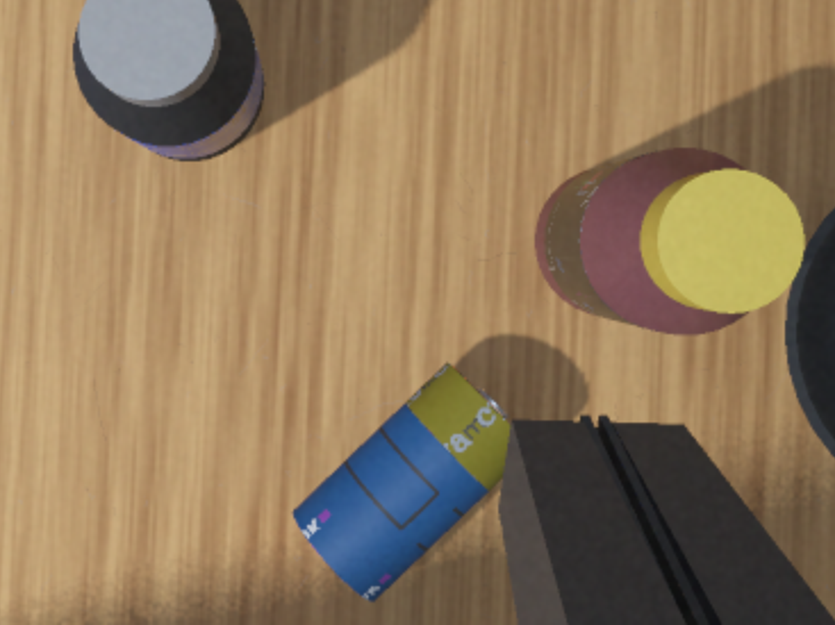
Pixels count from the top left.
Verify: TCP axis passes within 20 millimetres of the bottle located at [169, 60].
No.
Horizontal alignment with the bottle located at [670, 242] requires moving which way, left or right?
right
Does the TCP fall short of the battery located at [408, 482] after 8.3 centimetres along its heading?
Yes.
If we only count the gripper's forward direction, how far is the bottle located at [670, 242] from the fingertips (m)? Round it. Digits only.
0.13
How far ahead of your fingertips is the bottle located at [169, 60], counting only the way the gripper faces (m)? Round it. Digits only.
0.15
